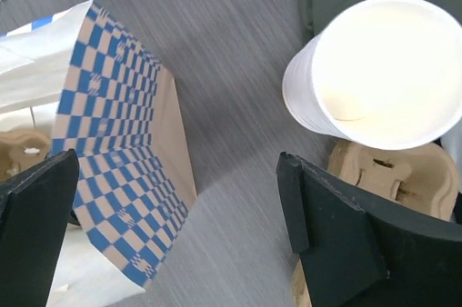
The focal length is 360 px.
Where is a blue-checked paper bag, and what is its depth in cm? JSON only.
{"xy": [117, 116], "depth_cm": 23.7}
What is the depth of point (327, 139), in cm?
41.8
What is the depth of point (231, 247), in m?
0.426
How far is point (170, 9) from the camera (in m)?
0.439
